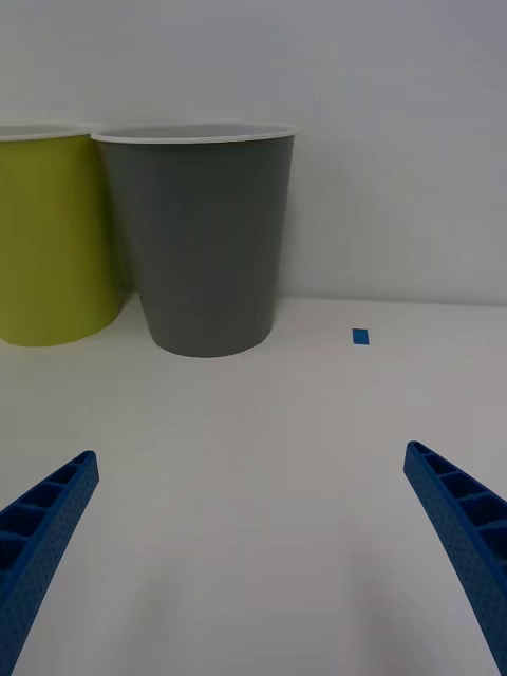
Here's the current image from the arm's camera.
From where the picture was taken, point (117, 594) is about 252 mm away.
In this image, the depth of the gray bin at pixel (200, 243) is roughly 398 mm.
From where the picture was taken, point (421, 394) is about 417 mm away.
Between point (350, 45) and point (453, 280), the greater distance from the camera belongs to point (453, 280).
